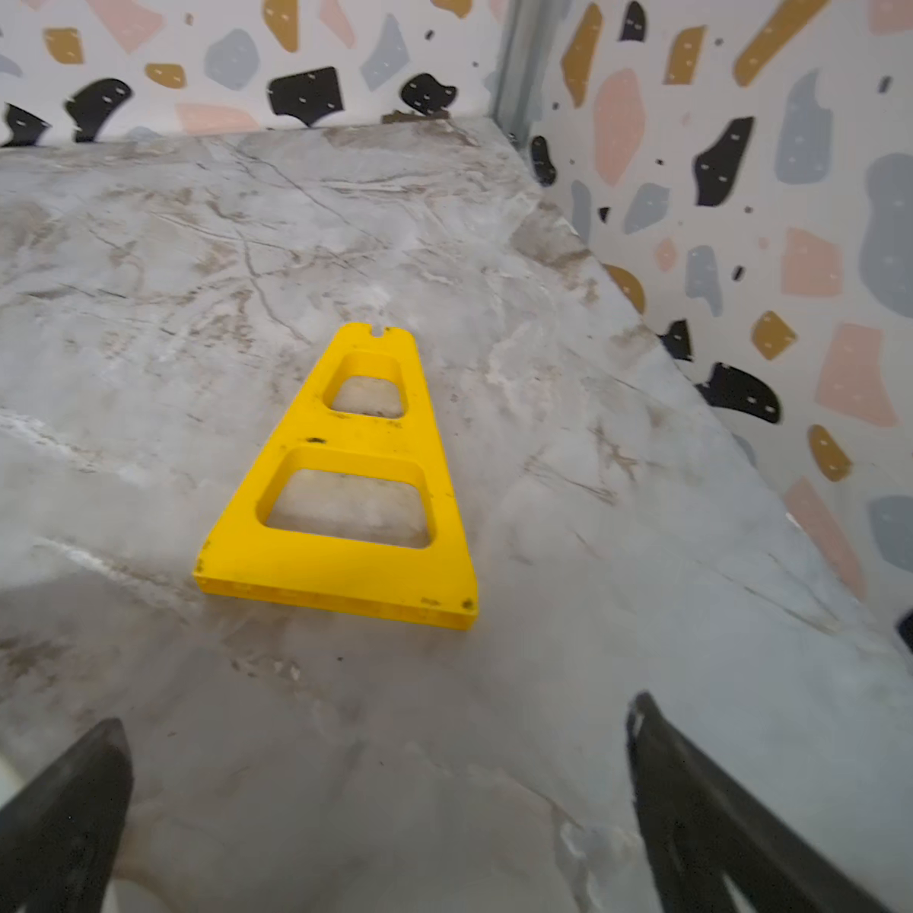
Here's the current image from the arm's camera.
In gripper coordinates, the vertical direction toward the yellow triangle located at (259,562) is down.
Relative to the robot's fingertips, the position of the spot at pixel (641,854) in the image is lower.
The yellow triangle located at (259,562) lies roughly 3.6 inches from the fingertips.
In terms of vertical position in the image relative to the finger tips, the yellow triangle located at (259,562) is further up.
